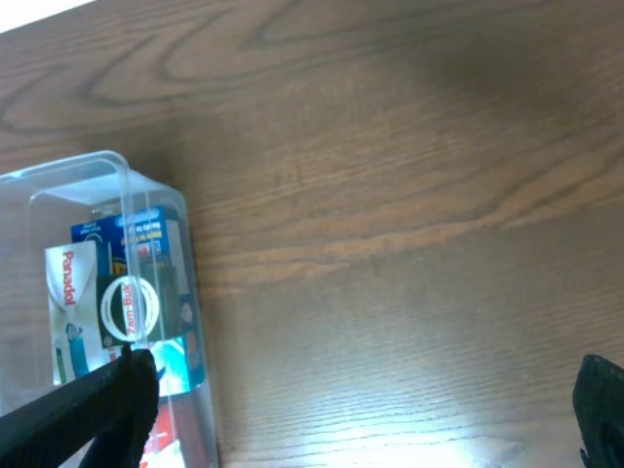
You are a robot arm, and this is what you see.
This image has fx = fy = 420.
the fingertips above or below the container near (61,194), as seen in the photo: below
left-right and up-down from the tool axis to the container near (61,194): left: 28.1 cm, down: 5.7 cm
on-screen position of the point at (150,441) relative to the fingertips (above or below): below
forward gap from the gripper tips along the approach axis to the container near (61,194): 29.0 cm
